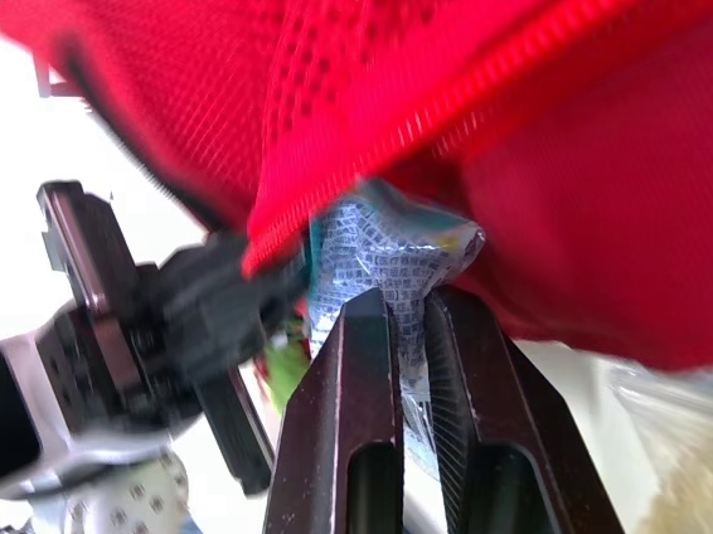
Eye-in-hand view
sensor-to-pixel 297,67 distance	8.5 centimetres
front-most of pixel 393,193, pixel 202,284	pixel 393,193
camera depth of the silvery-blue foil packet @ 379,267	8.7 centimetres
